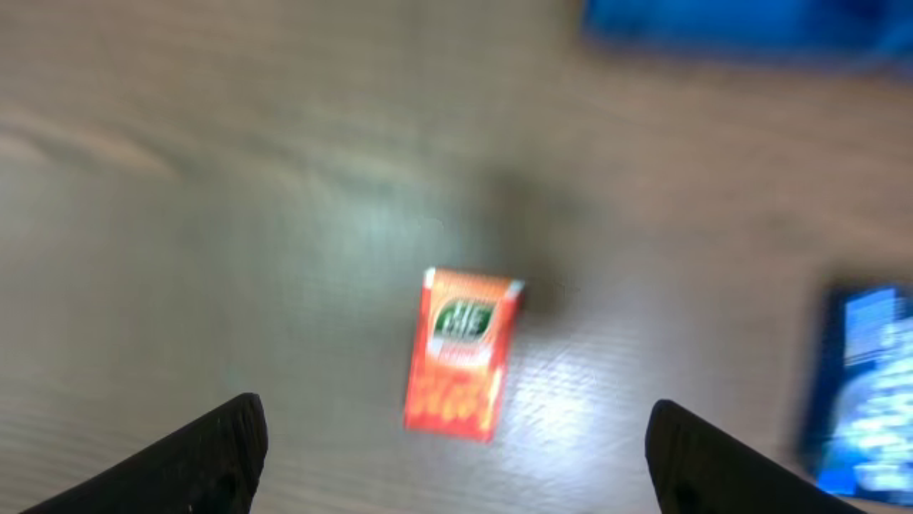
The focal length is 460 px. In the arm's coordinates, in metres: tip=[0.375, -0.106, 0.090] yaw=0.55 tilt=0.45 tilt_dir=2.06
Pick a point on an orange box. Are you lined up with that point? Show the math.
Orange box: pixel (462, 354)
Spot straight below the gripper: (455, 345)
Error right in the picture ~ 0.004 m
Error up in the picture ~ -0.003 m
Picture right, in the arm's axes = (cos(yaw), sin(yaw)) = (cos(0.55), sin(0.55)) = (0.853, 0.523)
Picture up, in the arm's axes = (-sin(yaw), cos(yaw)) = (-0.523, 0.853)
Move = error right * picture right + error up * picture up = 0.004 * (0.853, 0.523) + (-0.003) * (-0.523, 0.853) = (0.005, 0.000) m
Goal = tip + move = (0.375, -0.106) + (0.005, 0.000) = (0.380, -0.106) m
Length of the move = sqrt(0.005**2 + 0.000**2) = 0.005 m
Lined up (within 0.02 m)? 0.005 < 0.02, so yes
